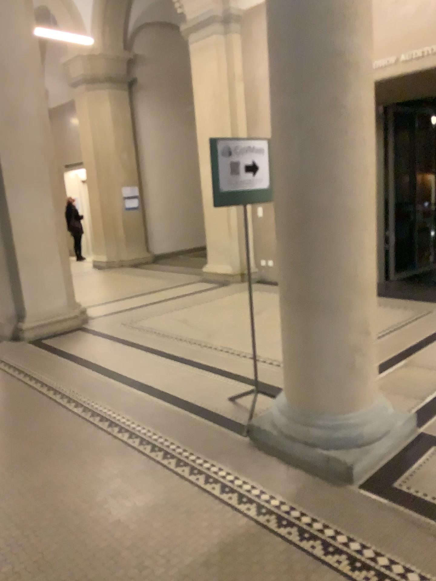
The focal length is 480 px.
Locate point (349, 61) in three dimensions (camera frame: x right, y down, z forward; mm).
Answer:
(623, -1047, 2252)

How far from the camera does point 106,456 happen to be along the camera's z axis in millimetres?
2846

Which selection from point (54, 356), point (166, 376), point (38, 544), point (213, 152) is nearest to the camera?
point (38, 544)

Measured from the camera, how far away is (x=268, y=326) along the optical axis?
4.93 meters

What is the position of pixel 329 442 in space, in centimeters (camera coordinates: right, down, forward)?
(59, 83, 252)

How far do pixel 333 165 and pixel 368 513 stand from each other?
64.3 inches

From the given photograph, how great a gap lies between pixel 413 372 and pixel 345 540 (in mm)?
2007

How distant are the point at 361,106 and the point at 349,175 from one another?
0.32m

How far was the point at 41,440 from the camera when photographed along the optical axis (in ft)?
10.2

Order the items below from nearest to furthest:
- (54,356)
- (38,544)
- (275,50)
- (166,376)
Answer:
(38,544), (275,50), (166,376), (54,356)

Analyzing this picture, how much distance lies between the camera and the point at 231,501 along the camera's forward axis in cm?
234

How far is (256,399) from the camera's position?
3.42 meters

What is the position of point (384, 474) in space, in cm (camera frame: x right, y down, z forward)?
(86, 98, 246)

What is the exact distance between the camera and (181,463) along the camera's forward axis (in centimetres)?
271

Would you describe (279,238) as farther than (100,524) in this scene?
Yes

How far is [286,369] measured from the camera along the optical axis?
2699 millimetres

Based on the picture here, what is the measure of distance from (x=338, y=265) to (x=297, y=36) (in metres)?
1.12

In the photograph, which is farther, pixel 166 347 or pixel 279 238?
pixel 166 347

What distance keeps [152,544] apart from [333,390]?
3.86 feet

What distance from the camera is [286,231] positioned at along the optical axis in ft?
8.25

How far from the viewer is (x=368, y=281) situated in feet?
8.20

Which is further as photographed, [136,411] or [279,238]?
[136,411]

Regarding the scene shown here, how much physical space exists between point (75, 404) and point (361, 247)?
7.99ft
